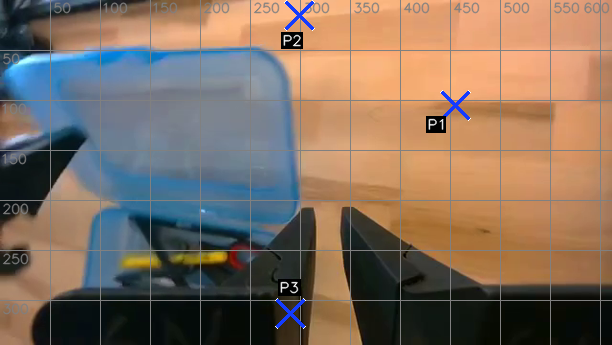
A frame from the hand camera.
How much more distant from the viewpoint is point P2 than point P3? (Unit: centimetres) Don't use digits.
Twenty-seven centimetres.
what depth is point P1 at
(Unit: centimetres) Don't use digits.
Twenty-five centimetres.
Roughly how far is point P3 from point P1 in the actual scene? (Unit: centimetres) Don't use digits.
Twenty-five centimetres.
